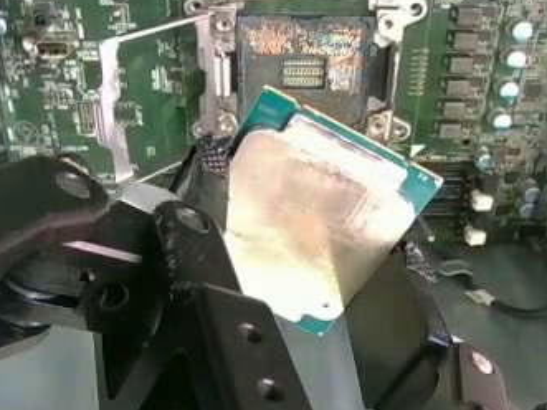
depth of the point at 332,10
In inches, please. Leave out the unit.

11.3

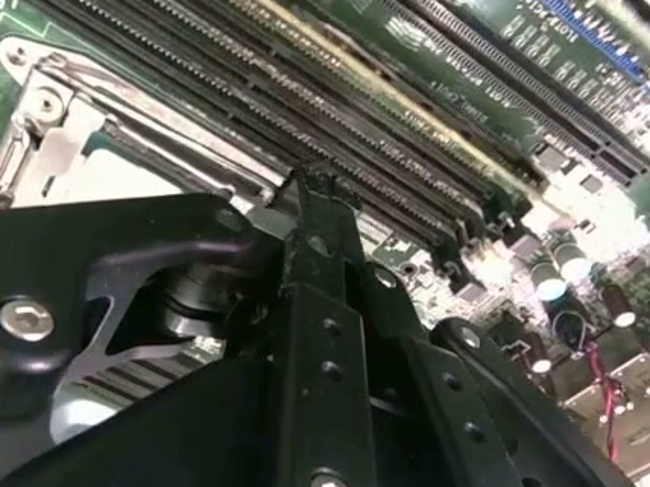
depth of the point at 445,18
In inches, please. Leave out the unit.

5.3

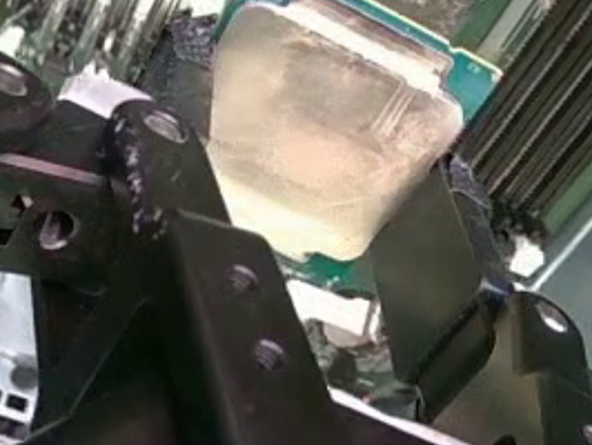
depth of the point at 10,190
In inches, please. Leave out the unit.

4.0

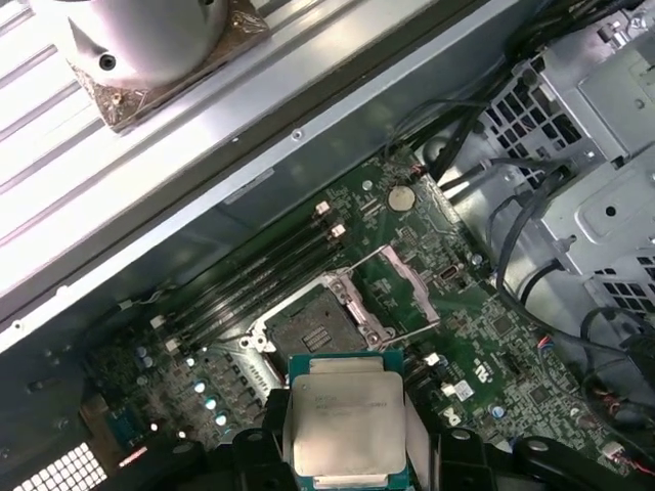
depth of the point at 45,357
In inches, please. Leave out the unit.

9.5

